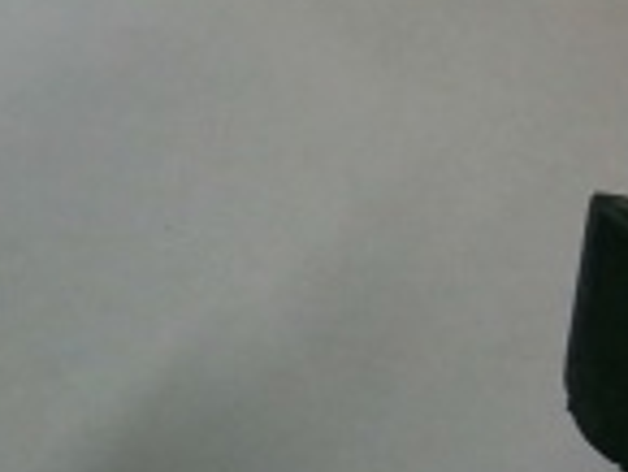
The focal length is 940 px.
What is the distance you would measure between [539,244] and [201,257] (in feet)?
0.18

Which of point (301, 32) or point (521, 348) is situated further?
point (301, 32)

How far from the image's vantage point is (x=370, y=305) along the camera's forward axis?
0.16 meters

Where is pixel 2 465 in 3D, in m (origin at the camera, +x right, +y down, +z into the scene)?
(-0.047, 0.035, 0.137)

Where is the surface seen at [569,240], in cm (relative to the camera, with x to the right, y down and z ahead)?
(4.1, 0.0, 16.6)

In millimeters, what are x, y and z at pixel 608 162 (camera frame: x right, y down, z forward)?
(50, -13, 173)

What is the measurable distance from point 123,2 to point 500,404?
99mm

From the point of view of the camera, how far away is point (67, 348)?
0.15 m

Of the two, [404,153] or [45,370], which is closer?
[45,370]

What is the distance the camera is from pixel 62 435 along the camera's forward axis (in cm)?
14.1

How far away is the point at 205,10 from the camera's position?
0.18m

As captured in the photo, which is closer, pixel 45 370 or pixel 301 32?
pixel 45 370

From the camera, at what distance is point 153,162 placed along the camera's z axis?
0.16 m

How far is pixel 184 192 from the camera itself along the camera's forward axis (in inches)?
6.35

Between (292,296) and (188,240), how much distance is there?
20 mm

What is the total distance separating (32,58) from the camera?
17.0 cm

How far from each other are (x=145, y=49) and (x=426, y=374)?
3.05 inches

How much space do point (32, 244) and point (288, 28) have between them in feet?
0.21

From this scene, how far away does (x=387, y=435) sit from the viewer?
5.79 inches

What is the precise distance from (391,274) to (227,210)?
29 mm

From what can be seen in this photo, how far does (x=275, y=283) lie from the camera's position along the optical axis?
15.6cm
